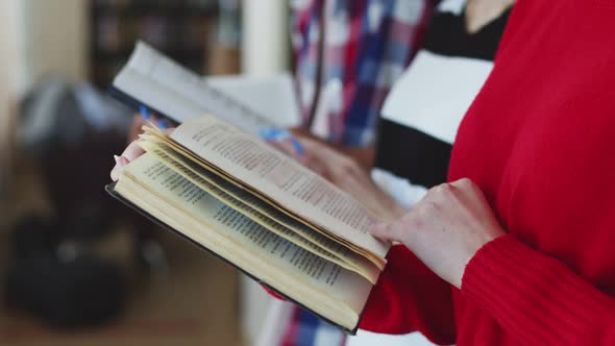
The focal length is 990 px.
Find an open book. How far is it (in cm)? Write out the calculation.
Location: (260, 214)
Edges: (141, 145), (374, 282)
Size in the image = sqrt((374 - 141)**2 + (282 - 145)**2) = 270 px
Real size ~ 19.5 cm
Distance from the camera = focal length * real size / size in the image = 990 * 19.5 / 270 = 71.5 cm
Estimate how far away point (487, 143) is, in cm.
74.2
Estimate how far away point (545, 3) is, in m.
0.742
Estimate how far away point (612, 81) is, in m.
0.646
